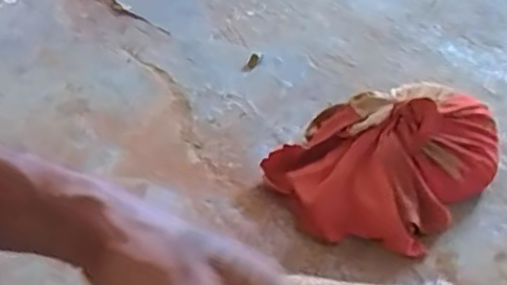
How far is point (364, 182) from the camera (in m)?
0.668
